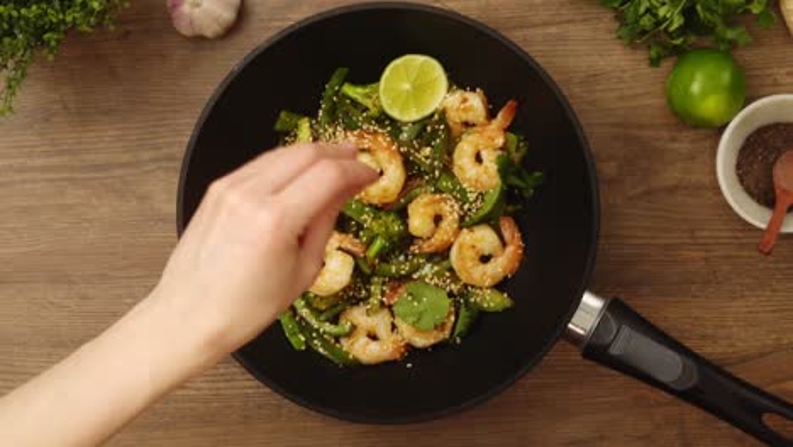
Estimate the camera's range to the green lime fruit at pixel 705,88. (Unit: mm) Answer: 924
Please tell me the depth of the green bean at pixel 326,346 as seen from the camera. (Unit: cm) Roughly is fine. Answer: 97
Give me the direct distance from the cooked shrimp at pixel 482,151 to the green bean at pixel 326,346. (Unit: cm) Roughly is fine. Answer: 17
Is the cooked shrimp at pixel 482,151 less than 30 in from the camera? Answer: no
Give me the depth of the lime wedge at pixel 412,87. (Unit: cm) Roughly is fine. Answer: 97
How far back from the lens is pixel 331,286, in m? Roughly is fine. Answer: 0.94
